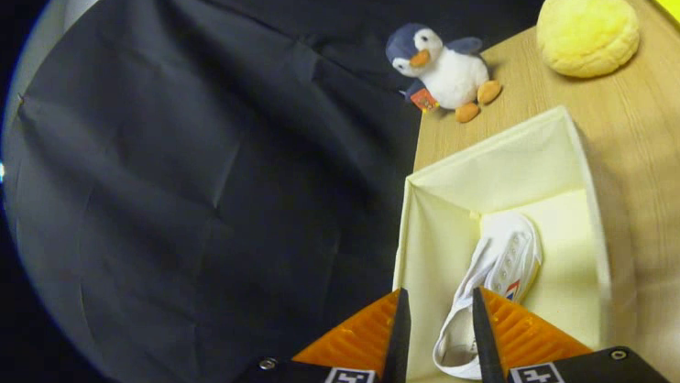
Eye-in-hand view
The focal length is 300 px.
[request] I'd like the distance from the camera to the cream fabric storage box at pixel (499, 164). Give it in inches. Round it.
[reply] It's about 10in away.
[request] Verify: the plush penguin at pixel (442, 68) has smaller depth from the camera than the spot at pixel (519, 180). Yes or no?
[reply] no
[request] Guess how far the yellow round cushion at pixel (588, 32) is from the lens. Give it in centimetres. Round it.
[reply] Roughly 22cm.
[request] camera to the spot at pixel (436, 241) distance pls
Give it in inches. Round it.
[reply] 12in or so.
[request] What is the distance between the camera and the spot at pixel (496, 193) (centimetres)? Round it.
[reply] Close to 30cm.
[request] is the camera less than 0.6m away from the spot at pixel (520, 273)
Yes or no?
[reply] yes
